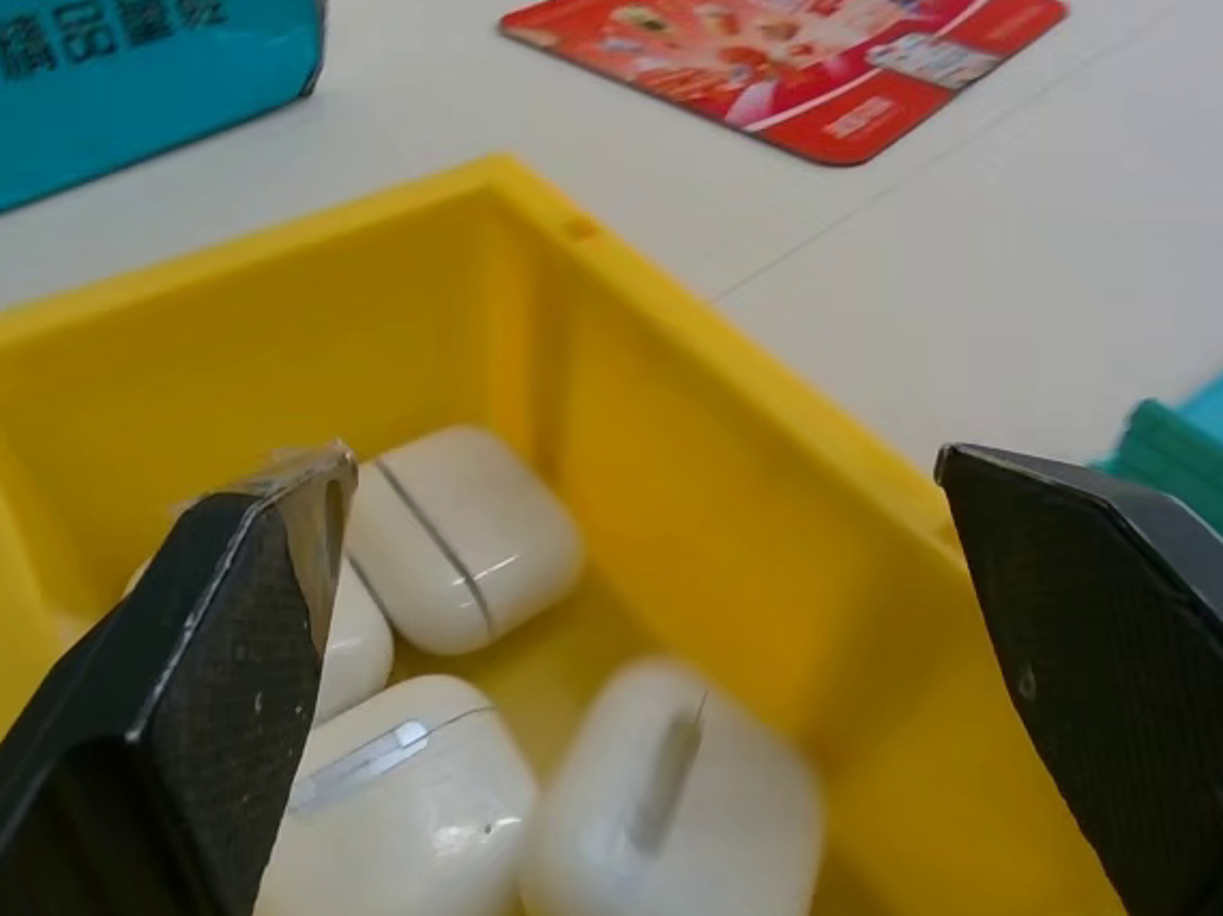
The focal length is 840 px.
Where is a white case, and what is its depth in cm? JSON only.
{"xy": [676, 820], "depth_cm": 13.3}
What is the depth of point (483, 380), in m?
0.20
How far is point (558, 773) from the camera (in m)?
0.15
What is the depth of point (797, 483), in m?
0.13
